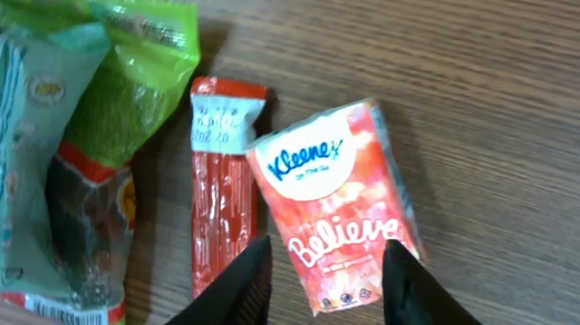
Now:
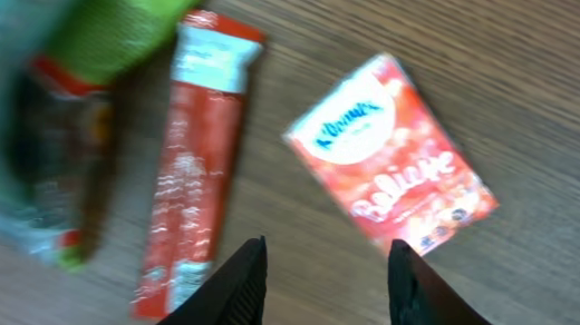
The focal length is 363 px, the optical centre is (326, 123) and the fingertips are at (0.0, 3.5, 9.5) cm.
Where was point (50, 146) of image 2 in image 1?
[84, 232]
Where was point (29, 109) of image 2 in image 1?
[60, 200]
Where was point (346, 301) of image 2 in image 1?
out of view
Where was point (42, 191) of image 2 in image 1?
[86, 275]
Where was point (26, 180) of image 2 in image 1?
[68, 267]
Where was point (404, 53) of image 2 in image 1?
[416, 84]
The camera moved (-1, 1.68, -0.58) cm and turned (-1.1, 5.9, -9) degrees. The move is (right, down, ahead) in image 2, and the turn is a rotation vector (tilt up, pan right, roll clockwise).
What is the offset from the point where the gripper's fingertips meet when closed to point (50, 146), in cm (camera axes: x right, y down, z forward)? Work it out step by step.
In image 1: (84, 232)
Lens distortion: small
Corrected for the turn = (84, 232) rotated by (1.1, -5.9, 9) degrees = (12, 188)
Disparity in y = 188 - 146 = 42 px
Pixels from centre = 188 - 123 = 65 px
Depth = (focal length * move down - pixels from centre * move ahead) / disparity = (363 * 1.68 - 65 * (-0.58)) / 42 = (609.84 - (-37.7)) / 42 = 647.54 / 42 = 15.4 cm
Right of the camera ~ -11.9 cm
Down from the camera ~ 1.0 cm
From the fingertips = (right, down, depth) - fingertips = (-11.9, 1.0, 15.4) - (0.0, 3.5, 9.5) = (-11.9, -2.5, 5.9) cm
Would the fingertips close on that exact spot? no
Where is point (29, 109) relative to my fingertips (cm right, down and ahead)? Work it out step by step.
In image 1: (60, 200)
Lens distortion: small
Corrected for the turn = (60, 200) rotated by (1.1, -5.9, 9) degrees = (-11, 150)
Disparity in y = 150 - 109 = 41 px
Pixels from centre = 150 - 123 = 27 px
Depth = (focal length * move down - pixels from centre * move ahead) / disparity = (363 * 1.68 - 27 * (-0.58)) / 41 = (609.84 - (-15.66)) / 41 = 625.5 / 41 = 15.3 cm
Right of the camera ~ -12.7 cm
Down from the camera ~ -0.6 cm
From the fingertips = (right, down, depth) - fingertips = (-12.7, -0.6, 15.3) - (0.0, 3.5, 9.5) = (-12.7, -4.1, 5.8) cm
Would the fingertips close on that exact spot? no
